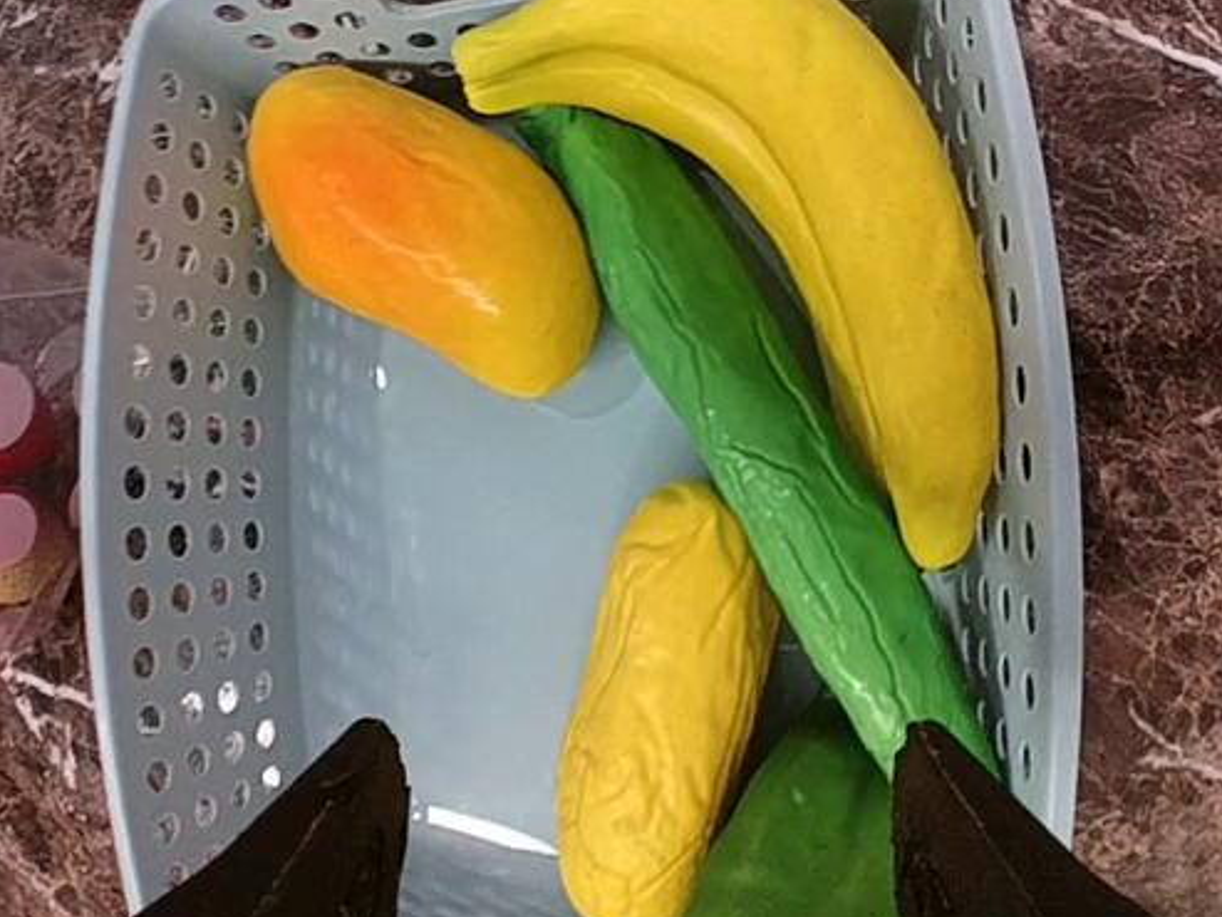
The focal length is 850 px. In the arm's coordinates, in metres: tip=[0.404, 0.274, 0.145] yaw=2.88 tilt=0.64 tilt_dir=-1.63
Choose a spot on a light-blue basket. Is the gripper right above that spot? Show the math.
Light-blue basket: pixel (199, 117)
Going straight down, the gripper lands at: (708, 645)
Error right in the picture: about -0.136 m
Error up in the picture: about 0.133 m
Picture right, in the arm's axes = (cos(yaw), sin(yaw)) = (cos(2.88), sin(2.88)) = (-0.966, 0.259)
Picture up, in the arm's axes = (-sin(yaw), cos(yaw)) = (-0.259, -0.966)
Move = error right * picture right + error up * picture up = -0.136 * (-0.966, 0.259) + 0.133 * (-0.259, -0.966) = (0.097, -0.164) m
Target = tip + move = (0.404, 0.274) + (0.097, -0.164) = (0.501, 0.110) m
Distance to move = sqrt(0.097^2 + (-0.164)^2) = 0.191 m
Lined up (within 0.02 m)? 0.191 >= 0.02, so no
